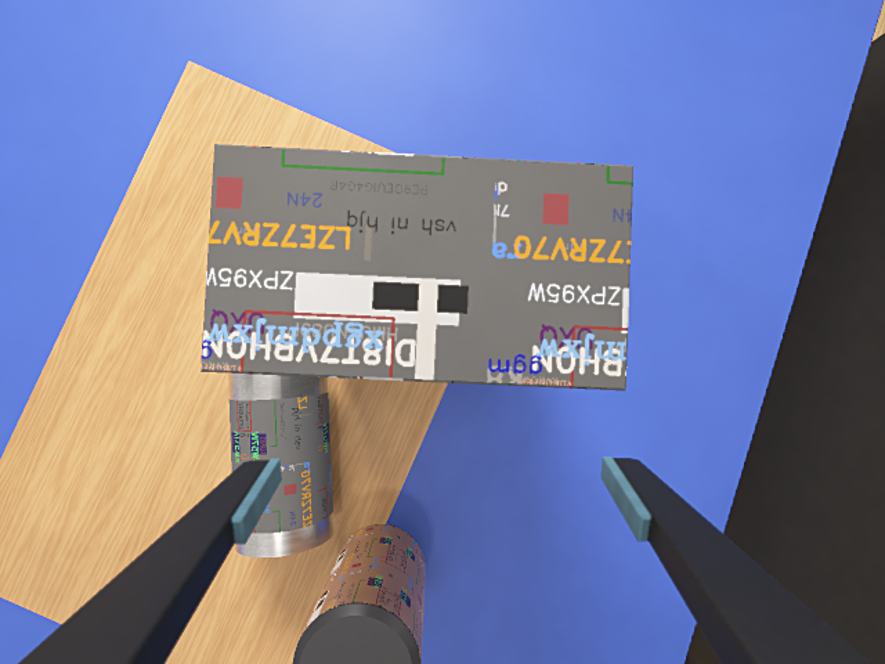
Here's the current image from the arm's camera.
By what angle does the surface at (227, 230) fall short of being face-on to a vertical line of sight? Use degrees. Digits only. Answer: 0
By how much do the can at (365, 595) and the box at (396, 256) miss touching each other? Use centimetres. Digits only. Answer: 12.3
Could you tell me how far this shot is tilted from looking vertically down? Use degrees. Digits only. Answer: 2
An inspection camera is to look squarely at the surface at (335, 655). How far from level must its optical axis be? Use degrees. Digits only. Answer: 90
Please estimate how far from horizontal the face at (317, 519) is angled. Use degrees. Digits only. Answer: 56
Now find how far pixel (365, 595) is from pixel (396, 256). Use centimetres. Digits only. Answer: 19.8
